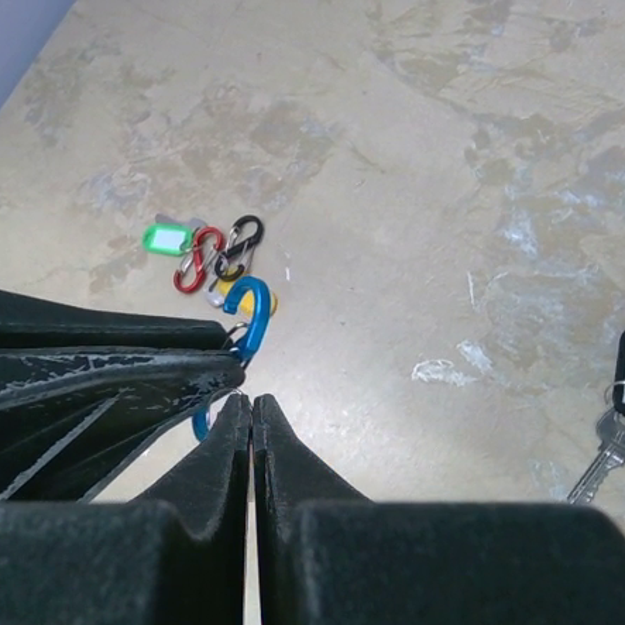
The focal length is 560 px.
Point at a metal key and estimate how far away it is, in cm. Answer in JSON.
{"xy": [621, 443], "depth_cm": 25.3}
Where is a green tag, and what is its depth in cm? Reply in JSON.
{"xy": [164, 239], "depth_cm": 41.8}
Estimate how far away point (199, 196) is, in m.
0.419
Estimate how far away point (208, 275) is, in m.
0.391
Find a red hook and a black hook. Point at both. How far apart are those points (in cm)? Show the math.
Red hook: pixel (195, 260), depth: about 39.5 cm
Black hook: pixel (241, 250), depth: about 38.1 cm
Difference in the image plane: about 3.4 cm
Depth difference = 39.5 - 38.1 = 1.4 cm
Distance = sqrt(difference in the image plane^2 + depth difference^2) = sqrt(3.4^2 + 1.4^2) = 3.7 cm
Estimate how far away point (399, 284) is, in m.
0.326
